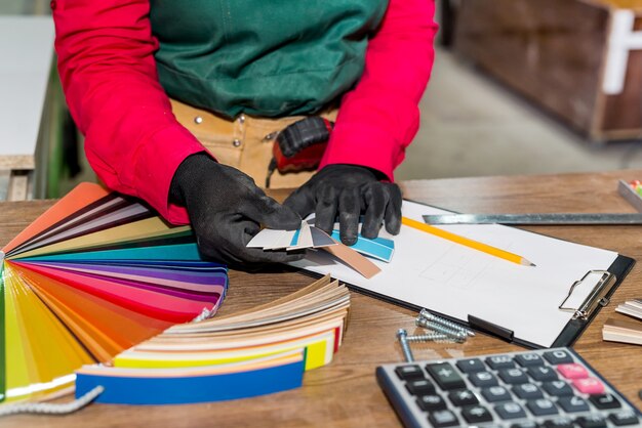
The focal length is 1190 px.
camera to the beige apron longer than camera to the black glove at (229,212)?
Yes.
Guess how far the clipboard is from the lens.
Approximately 105 cm.
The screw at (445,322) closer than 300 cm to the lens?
Yes.
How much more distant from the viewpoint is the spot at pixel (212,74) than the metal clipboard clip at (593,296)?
Approximately 26 cm.
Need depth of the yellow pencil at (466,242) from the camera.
Approximately 116 cm.
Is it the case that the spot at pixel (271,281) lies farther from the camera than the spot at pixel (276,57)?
No.
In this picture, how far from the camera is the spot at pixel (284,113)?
Approximately 140 cm.
